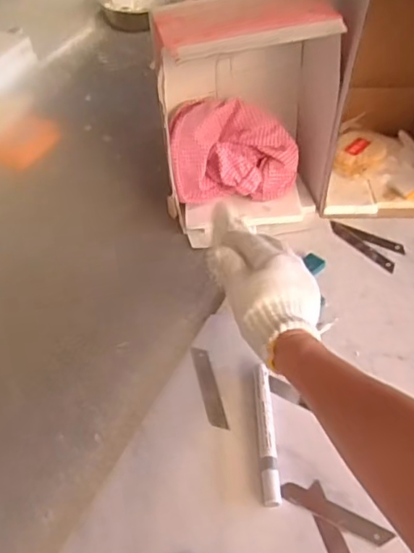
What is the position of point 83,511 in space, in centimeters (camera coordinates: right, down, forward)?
(-10.8, 20.6, 47.4)

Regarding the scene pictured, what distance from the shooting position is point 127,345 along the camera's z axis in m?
0.603

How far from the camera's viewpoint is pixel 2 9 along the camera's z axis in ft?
3.817

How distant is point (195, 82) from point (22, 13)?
25.13 inches

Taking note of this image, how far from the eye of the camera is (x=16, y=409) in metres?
0.552

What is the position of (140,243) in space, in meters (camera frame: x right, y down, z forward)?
(-0.082, -0.040, 0.688)

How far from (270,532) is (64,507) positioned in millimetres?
181

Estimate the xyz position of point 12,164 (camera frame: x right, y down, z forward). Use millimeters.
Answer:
(-288, -165, 820)

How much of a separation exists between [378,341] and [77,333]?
333 millimetres

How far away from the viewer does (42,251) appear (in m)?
0.697

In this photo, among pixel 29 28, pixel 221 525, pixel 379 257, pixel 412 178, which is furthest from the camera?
pixel 29 28

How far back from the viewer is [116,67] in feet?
3.363

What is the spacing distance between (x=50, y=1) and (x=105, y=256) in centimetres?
79.8

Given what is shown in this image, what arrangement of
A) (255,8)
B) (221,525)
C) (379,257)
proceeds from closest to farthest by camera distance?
(221,525) < (255,8) < (379,257)

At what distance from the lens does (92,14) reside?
118.0cm

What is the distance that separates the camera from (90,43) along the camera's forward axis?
1090 mm

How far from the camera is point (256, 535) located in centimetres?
45.7

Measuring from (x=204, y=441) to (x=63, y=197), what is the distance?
0.414 m

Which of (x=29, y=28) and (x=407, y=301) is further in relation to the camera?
(x=29, y=28)

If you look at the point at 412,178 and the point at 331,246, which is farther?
the point at 412,178

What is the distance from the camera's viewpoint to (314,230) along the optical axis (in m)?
0.719

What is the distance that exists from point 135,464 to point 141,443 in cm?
2.3
